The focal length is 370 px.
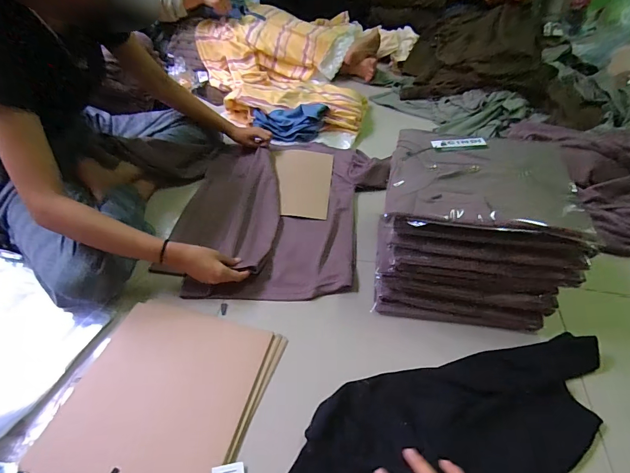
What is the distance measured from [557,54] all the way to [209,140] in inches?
52.21

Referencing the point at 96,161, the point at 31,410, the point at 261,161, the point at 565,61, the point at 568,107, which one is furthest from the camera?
the point at 565,61

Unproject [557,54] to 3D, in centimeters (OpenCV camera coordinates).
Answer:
(91.1, -68.0, 138.0)

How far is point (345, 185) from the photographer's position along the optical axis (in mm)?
908

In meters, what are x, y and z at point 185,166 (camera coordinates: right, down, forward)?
(-0.316, -0.171, 0.896)

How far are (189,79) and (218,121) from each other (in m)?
0.605

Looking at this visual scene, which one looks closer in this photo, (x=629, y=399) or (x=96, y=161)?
(x=629, y=399)

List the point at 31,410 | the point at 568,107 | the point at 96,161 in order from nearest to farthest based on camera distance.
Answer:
the point at 31,410 < the point at 96,161 < the point at 568,107

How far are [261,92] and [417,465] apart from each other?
41.28 inches

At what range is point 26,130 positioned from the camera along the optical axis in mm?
534

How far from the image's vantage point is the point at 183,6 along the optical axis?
54.37 inches

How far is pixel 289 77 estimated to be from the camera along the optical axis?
4.611 feet

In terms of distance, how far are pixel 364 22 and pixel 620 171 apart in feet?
4.533

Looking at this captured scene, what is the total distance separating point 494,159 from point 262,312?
465 mm

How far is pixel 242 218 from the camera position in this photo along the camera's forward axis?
0.800m

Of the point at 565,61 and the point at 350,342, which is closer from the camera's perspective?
the point at 350,342

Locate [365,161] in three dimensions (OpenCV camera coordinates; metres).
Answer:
(0.132, -0.198, 0.968)

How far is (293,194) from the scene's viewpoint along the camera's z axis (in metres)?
0.883

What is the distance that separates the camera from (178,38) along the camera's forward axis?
144.5 cm

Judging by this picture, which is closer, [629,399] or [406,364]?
[406,364]

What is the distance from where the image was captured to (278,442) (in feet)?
1.637

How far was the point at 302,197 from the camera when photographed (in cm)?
87.9

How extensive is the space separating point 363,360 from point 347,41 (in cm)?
123.4
